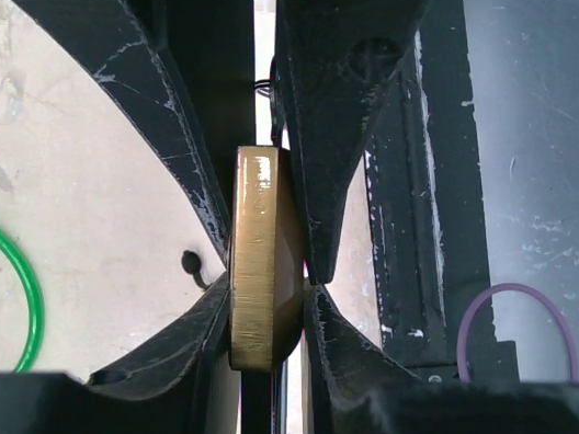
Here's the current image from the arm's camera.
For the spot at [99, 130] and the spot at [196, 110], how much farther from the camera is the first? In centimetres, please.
40.1 centimeters
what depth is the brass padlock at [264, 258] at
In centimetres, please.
9.5 centimeters
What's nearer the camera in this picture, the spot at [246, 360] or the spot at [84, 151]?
the spot at [246, 360]
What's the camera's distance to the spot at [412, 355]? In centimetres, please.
46.1 centimeters
